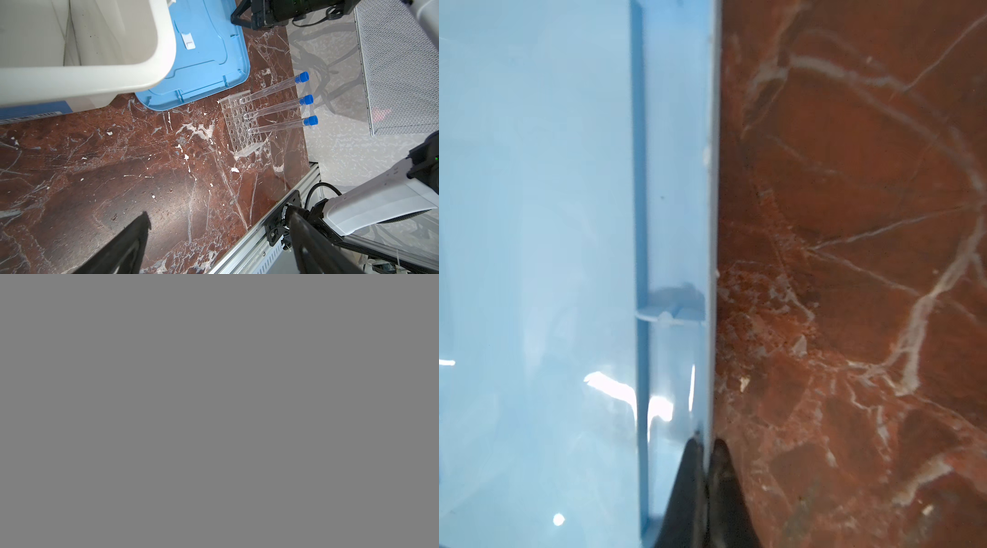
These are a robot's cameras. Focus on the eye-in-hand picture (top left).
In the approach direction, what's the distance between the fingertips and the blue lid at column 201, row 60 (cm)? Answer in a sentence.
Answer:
The gripper's remaining advance to be level with the blue lid at column 201, row 60 is 29.0 cm.
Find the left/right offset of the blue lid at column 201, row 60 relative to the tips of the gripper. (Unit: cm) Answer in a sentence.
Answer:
Lining my fingers up with the blue lid at column 201, row 60 takes a sideways move of 3.1 cm left.
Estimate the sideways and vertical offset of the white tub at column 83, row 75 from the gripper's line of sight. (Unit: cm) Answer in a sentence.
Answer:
The gripper is lined up with the white tub at column 83, row 75 once it moves 6.7 cm left and 7.9 cm up.
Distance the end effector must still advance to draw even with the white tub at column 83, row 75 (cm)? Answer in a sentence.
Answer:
Moving straight along its axis, the tool tip reaches the level of the white tub at column 83, row 75 after 2.1 cm.
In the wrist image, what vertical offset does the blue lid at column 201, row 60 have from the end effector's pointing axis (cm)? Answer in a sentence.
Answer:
In the eye-in-hand camera, the up/down gap between the gripper's aim and the blue lid at column 201, row 60 is 7.7 cm up.
